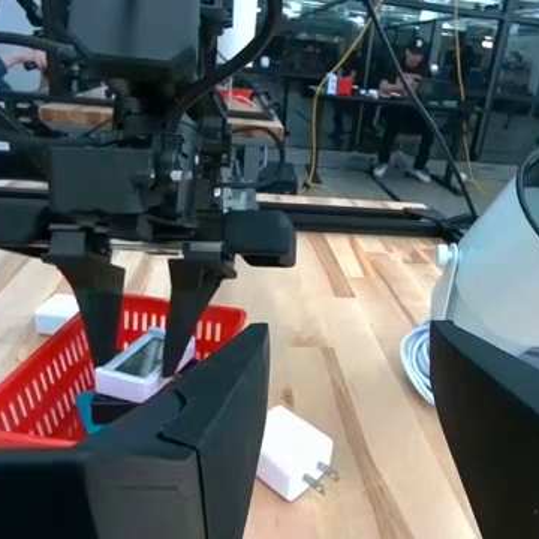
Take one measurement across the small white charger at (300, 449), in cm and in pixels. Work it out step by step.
True span ≈ 4.2 cm
Edge pixels: (274, 489), (315, 427)
Apparent span = √((315 - 274)² + (489 - 427)²) = 74 px
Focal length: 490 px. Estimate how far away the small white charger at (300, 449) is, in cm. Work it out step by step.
Depth = focal length · true span / apparent span = 490 · 4.2 / 74 = 27.8 cm
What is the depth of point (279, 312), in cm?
48.7
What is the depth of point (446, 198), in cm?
376.4
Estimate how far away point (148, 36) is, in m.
0.221
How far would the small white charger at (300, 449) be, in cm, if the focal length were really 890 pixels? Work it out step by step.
Depth = focal length · true span / apparent span = 890 · 4.2 / 74 = 50.5 cm
